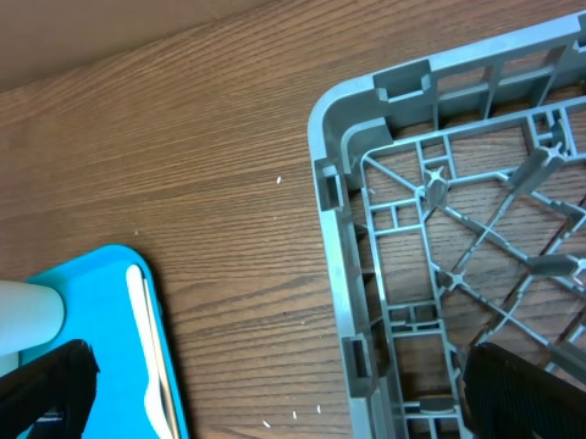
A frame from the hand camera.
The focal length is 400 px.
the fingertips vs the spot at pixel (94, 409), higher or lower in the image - Higher
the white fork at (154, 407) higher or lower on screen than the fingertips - Lower
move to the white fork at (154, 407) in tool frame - Left by 0.106 m / down by 0.212 m / forward by 0.162 m
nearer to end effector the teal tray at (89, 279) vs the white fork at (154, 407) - The white fork
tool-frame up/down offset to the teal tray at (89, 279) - Down by 0.149 m
